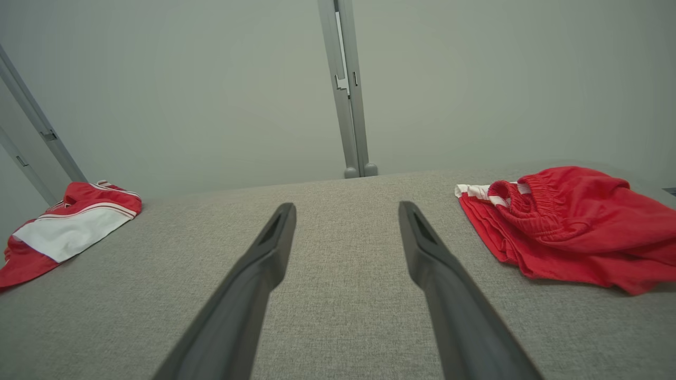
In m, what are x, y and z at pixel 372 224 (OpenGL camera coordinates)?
(0.040, -0.041, -0.301)

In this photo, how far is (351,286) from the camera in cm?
23.0

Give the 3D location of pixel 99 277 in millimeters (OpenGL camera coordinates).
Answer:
(-277, -103, -291)

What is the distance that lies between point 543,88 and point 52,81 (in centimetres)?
115.5

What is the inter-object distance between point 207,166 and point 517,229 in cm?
72.4

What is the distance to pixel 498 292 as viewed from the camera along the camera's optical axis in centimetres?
20.7

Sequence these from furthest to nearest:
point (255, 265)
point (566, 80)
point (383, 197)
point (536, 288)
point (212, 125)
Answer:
point (212, 125) → point (566, 80) → point (383, 197) → point (536, 288) → point (255, 265)

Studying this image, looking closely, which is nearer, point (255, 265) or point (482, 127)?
point (255, 265)

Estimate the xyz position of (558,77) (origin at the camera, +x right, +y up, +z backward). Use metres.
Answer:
(0.446, 0.224, -0.511)

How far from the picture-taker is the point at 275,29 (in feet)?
1.820

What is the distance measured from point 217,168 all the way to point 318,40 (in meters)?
0.430

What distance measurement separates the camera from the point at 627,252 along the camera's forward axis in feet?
0.647

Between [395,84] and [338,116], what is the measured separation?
0.151 metres

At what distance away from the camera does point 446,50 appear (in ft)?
1.775

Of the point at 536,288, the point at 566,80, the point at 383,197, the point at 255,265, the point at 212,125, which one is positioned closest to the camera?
the point at 255,265

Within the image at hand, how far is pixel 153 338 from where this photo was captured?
21.6 centimetres

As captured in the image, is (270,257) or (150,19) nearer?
(270,257)

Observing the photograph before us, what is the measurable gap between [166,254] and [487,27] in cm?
66.8

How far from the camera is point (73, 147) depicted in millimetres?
710

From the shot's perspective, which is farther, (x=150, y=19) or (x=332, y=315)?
(x=150, y=19)

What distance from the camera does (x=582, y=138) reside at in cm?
55.9

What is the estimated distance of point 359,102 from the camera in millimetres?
626

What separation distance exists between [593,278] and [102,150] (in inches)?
40.17
